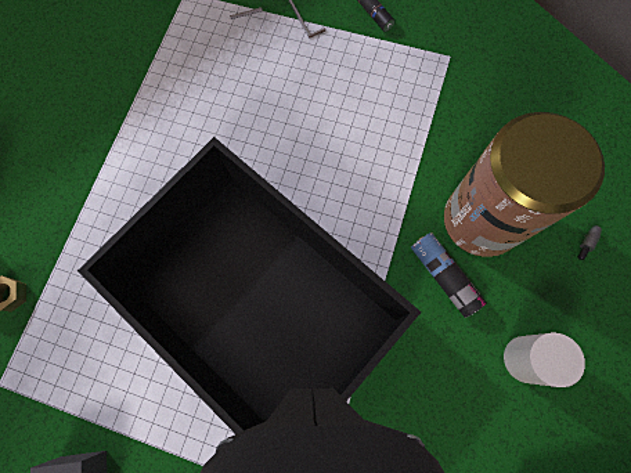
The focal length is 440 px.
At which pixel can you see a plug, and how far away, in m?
(590, 242), 0.363 m

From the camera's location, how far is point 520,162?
0.264 metres

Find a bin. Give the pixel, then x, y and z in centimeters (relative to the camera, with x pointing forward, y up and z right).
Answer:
[245, 291], at (36.8, -4.6, -5.9)

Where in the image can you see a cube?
(71, 472)

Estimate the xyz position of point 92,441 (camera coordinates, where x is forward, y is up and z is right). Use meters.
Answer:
(0.343, -0.162, -0.177)

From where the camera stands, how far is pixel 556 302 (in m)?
0.361

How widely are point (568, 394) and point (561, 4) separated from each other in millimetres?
476

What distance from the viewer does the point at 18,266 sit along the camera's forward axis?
383 millimetres

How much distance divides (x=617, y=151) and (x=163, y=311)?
416 millimetres

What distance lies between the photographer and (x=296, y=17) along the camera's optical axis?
1.454 ft

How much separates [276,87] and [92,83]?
0.182m

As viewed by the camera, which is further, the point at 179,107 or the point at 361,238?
the point at 179,107

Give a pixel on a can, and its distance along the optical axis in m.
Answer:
[525,183], 0.260 m

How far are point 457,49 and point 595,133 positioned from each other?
146mm

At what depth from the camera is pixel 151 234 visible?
0.346 metres

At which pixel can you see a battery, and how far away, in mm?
(449, 275), 349 mm

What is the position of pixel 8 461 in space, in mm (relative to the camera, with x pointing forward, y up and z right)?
(341, -177, -242)

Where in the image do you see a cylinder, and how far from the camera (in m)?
[544, 360], 0.305 m

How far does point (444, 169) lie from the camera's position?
0.395 m

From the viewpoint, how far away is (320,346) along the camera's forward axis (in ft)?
1.162

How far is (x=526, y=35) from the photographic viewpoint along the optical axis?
0.429 m
